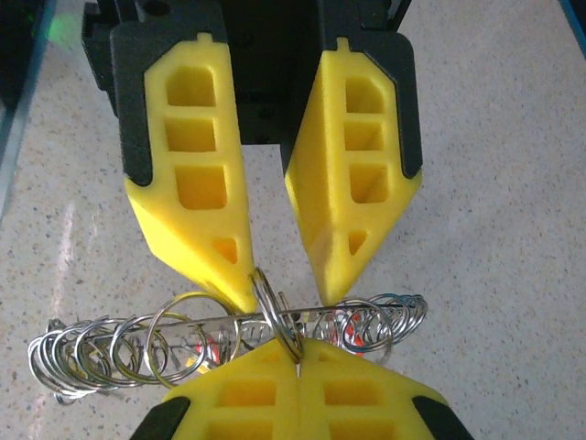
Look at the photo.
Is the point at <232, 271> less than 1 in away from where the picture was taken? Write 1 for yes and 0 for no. 0
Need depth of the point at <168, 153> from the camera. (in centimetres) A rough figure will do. 8 cm
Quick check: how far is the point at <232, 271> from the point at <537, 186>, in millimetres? 454 mm
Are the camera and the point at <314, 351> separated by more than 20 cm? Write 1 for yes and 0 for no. 0
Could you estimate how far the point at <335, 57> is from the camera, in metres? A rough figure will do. 0.09 m
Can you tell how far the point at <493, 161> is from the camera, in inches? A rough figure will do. 16 in
